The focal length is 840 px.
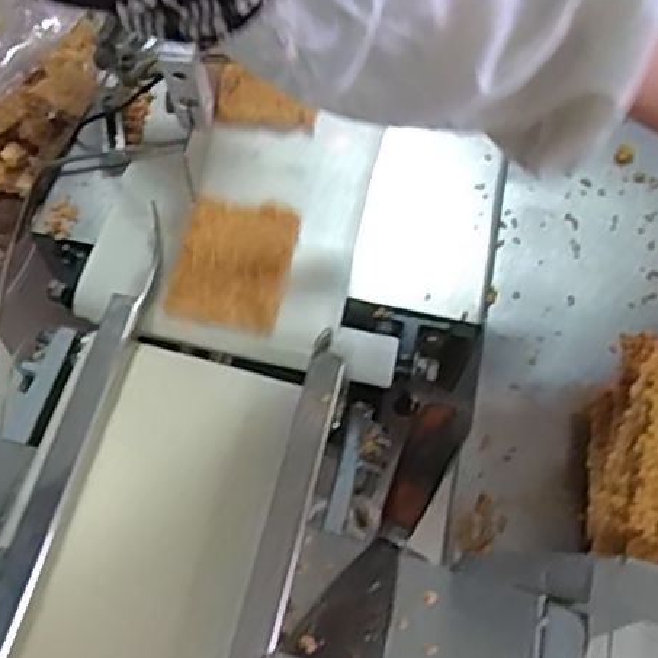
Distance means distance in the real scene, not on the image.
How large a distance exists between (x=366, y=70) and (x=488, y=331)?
0.721ft

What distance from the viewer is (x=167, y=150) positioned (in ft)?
1.849

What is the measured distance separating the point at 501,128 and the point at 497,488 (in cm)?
19.7

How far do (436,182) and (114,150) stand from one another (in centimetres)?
22.1

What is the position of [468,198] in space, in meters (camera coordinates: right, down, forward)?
(0.091, -0.087, 0.561)

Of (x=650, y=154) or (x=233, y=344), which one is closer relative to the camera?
(x=233, y=344)

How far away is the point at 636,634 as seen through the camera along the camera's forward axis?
1.226 meters

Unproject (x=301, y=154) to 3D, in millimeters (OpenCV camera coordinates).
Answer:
(-19, -120, 570)

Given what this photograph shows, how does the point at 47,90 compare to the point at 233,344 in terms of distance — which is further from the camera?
the point at 47,90

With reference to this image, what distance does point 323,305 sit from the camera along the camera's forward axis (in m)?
0.523

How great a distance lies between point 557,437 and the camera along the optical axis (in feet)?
1.604

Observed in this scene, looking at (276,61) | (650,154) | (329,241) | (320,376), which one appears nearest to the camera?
(276,61)

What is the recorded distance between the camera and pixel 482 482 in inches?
18.71

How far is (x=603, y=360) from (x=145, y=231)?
290 mm

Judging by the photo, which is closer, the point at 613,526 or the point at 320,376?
the point at 613,526

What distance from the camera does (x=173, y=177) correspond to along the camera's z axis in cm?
55.7

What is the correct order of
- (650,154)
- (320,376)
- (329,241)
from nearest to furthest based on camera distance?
1. (320,376)
2. (329,241)
3. (650,154)

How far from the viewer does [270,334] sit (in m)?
0.510

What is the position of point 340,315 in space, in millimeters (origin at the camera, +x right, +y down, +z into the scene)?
(6, -9, 523)

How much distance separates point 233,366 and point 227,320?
0.105 feet

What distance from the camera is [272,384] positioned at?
0.499 metres

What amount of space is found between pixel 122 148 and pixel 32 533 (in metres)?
0.266

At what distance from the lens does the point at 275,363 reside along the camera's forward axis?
0.511 m
